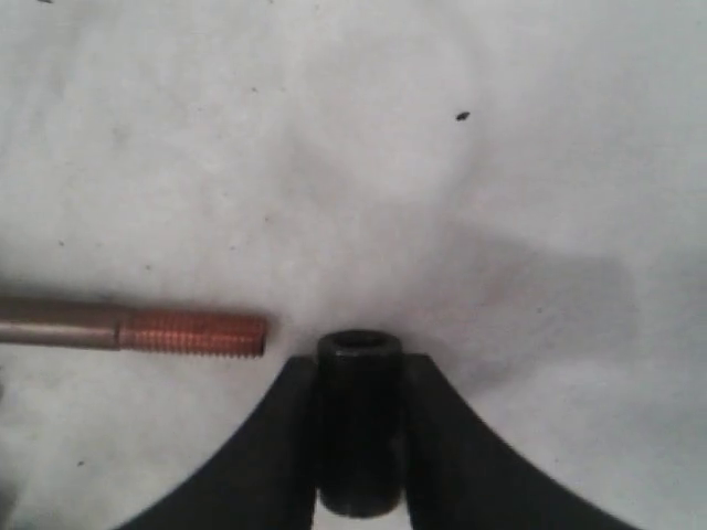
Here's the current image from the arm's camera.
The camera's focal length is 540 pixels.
> Could you estimate how far the spot at pixel (312, 99) is from the camera, in centimetres?
11.9
> How far back from the lens is the spot at pixel (343, 402), in centimetres?
10.4
> Which has the larger depth value, the spot at pixel (368, 442) or the spot at pixel (645, 303)?
spot at pixel (645, 303)
> What's the z-distance of the spot at pixel (455, 294) from the camera, in centimetres?
13.0
> From the viewpoint of this shot, is the spot at pixel (284, 274) under 6 cm away?
no
> i need the depth for the spot at pixel (140, 468)
Use centimetres.
12.9
